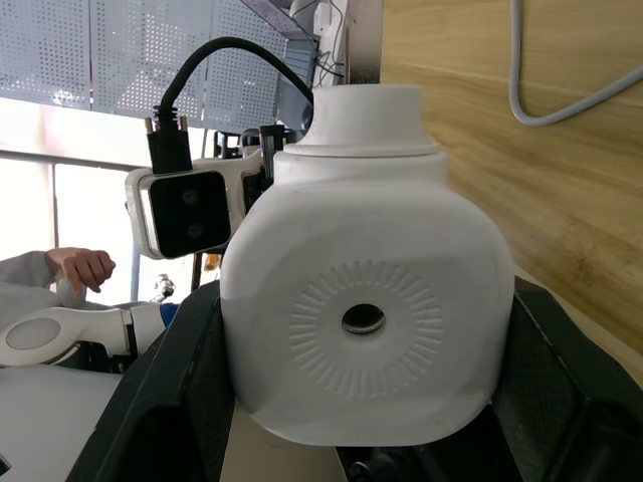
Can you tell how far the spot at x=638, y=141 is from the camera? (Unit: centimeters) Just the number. 25.5
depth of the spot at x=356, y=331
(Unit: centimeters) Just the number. 8.2
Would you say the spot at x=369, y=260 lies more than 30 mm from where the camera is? yes
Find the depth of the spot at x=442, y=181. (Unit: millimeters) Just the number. 77
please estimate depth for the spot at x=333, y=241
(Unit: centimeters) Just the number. 7.1
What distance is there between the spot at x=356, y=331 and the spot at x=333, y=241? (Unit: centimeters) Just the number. 2.2
